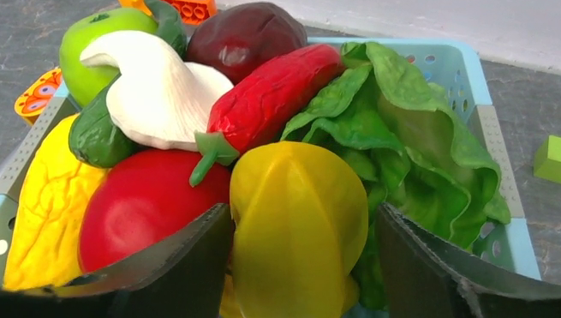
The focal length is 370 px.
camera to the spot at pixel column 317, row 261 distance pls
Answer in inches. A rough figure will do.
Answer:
approximately 5 inches
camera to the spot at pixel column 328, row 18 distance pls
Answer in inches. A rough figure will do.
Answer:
approximately 18 inches
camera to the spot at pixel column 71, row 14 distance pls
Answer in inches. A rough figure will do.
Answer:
approximately 19 inches
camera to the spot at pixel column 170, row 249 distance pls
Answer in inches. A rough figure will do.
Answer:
approximately 4 inches
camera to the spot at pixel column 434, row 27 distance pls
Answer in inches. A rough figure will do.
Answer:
approximately 16 inches
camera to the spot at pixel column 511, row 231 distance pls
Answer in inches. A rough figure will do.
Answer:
approximately 7 inches
